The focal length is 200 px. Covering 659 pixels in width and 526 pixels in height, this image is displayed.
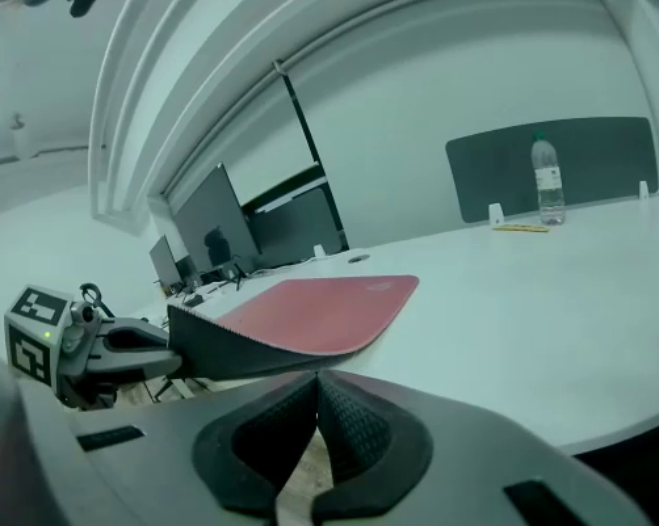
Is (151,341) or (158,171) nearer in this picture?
(151,341)

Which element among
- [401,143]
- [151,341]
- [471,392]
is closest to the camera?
[471,392]

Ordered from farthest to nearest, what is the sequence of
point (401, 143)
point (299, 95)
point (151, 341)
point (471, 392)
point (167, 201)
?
point (167, 201) → point (299, 95) → point (401, 143) → point (151, 341) → point (471, 392)

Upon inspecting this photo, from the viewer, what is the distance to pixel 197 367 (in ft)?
0.60

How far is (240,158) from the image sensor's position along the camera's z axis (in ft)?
3.57

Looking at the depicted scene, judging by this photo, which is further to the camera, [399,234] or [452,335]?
[399,234]

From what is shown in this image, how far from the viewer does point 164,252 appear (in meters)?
1.21

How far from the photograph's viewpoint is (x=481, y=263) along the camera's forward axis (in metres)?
0.30

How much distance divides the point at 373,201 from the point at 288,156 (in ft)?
1.65

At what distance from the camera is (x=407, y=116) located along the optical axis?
67.5 cm

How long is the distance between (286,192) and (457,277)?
96.6cm

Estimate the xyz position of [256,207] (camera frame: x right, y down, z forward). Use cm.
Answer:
(-45.2, -34.7, 117.5)

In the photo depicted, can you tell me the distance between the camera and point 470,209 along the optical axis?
1.606 ft

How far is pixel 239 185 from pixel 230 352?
48.97 inches

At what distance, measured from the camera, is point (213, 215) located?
728 millimetres

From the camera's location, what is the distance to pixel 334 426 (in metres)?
0.08

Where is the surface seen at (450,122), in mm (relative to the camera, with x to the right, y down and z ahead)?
(469, -544, 615)

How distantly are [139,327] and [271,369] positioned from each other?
17.3 centimetres

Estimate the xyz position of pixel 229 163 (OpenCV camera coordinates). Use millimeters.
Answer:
(-649, -659, 1142)

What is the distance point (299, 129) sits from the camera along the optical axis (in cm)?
88.1

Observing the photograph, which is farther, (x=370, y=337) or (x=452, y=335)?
(x=370, y=337)

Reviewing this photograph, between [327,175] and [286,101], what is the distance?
18.02 inches

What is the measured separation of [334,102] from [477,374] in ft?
3.43
